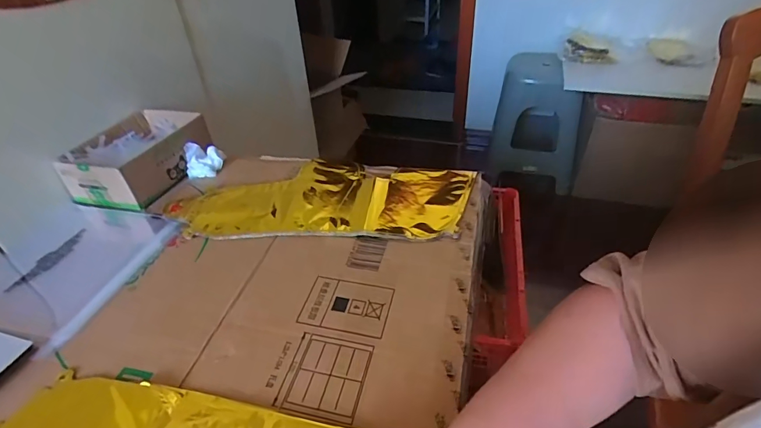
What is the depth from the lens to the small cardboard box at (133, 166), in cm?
64.5
